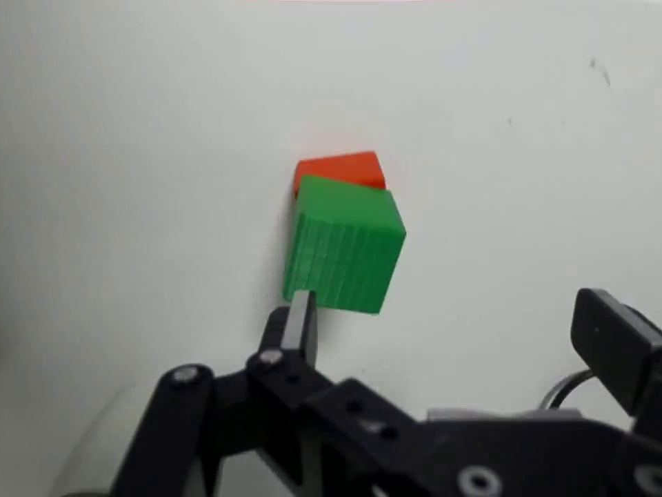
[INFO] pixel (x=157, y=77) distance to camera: 27 centimeters
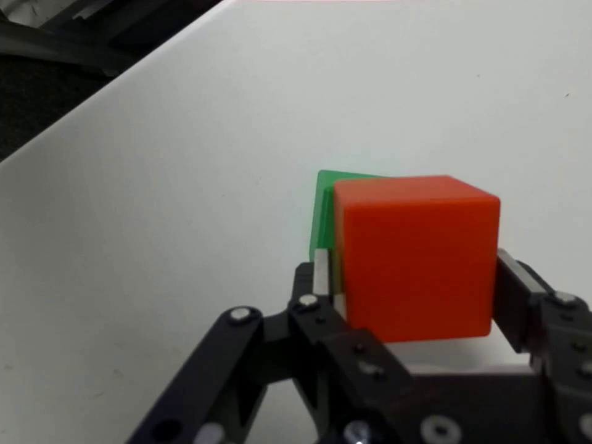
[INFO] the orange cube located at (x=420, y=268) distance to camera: 14 centimeters
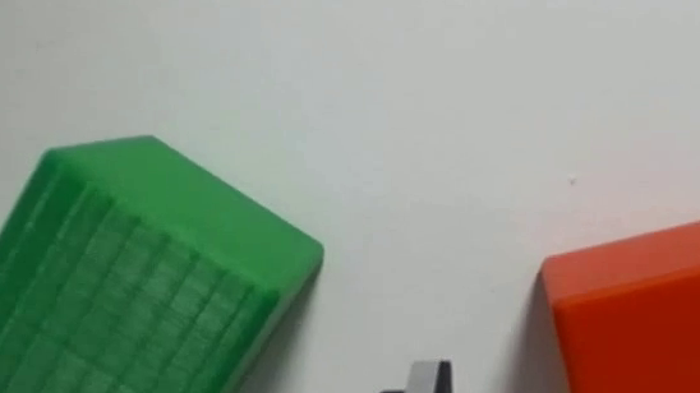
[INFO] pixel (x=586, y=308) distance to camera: 16 centimeters
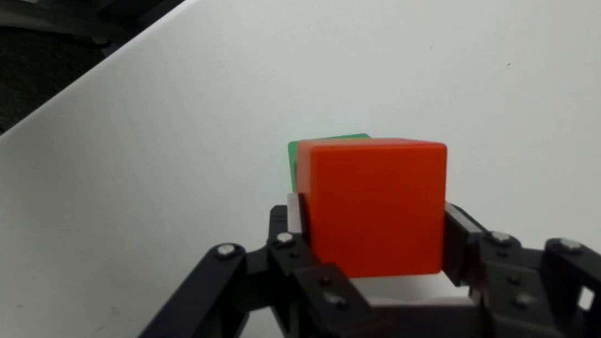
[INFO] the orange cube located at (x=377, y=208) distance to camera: 14 centimeters
